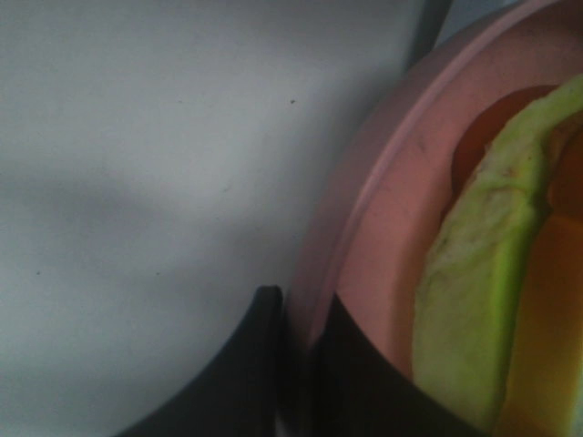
### Report the depth value at pixel (177, 96). (Unit: centimetres) Roughly is fine. Tell me briefly.
Somewhere near 17 centimetres.

### Report the depth value at pixel (148, 395). (Unit: centimetres) Roughly is fine. Tell me briefly.
Somewhere near 19 centimetres.

### Report the depth value at pixel (67, 49). (Unit: centimetres) Roughly is fine. Tell me briefly.
Somewhere near 15 centimetres.

### Report the depth value at pixel (103, 310). (Unit: centimetres) Roughly is fine. Tell me briefly.
Somewhere near 17 centimetres.

### Report the depth value at pixel (53, 314). (Unit: centimetres) Roughly is fine. Tell me briefly.
Somewhere near 17 centimetres.

### Report the depth value at pixel (272, 147). (Unit: centimetres) Roughly is fine. Tell me briefly.
Somewhere near 19 centimetres.

### What's the depth of pixel (487, 384) in this frame in centimetres? Roughly is fine. Tell me briefly.
Pixel (487, 384) sits about 14 centimetres away.

### Pixel (272, 147) and pixel (148, 395): distance in centimetres? Roughly is fine. Tell me briefly.
Around 12 centimetres, point to point.

